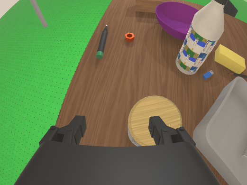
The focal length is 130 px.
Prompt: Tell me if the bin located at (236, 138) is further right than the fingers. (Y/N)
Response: Y

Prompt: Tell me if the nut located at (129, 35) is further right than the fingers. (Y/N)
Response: Y

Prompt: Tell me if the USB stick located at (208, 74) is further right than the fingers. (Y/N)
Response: Y

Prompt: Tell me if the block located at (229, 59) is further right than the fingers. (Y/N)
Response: Y

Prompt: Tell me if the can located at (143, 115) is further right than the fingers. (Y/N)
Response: Y

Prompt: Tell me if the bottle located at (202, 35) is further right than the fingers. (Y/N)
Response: Y

